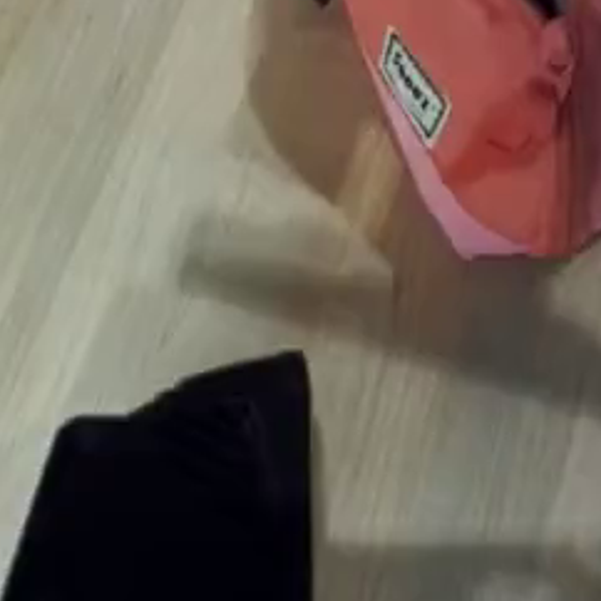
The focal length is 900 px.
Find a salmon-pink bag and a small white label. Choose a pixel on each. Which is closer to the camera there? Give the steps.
Salmon-pink bag: at (515, 90), depth: about 25.0 cm
Small white label: at (415, 90), depth: about 29.0 cm
Comparison: 25.0 < 29.0
Closer: salmon-pink bag
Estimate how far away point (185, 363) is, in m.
0.31
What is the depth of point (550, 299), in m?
0.30
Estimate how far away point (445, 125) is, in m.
0.28
